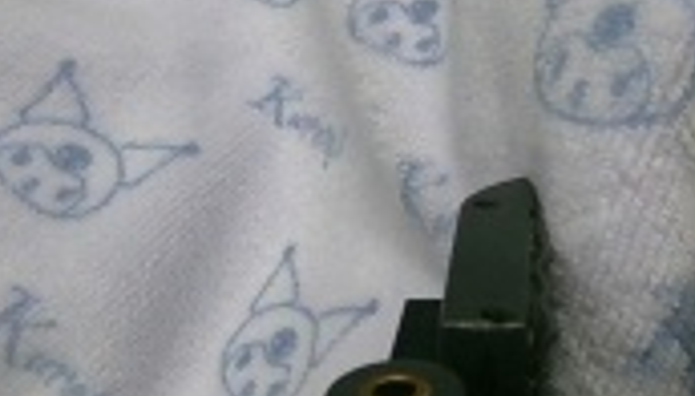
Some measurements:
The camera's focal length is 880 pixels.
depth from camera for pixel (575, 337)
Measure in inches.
Maybe 3 in.
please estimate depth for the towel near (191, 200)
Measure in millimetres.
Depth: 146 mm.
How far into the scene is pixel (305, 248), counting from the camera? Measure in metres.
0.14 m, roughly.
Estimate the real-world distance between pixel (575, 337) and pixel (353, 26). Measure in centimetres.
Roughly 8 cm.
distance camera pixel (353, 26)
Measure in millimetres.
About 151 mm.
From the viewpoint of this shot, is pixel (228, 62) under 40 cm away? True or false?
true
